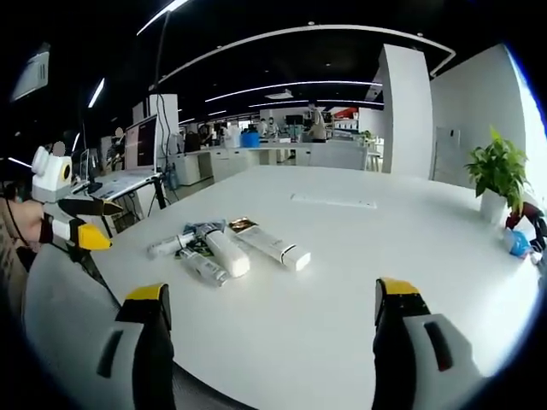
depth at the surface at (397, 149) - 204 cm
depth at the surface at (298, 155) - 243 cm
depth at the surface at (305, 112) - 515 cm
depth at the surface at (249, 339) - 18 cm
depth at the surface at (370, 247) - 34 cm
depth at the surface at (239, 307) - 23 cm
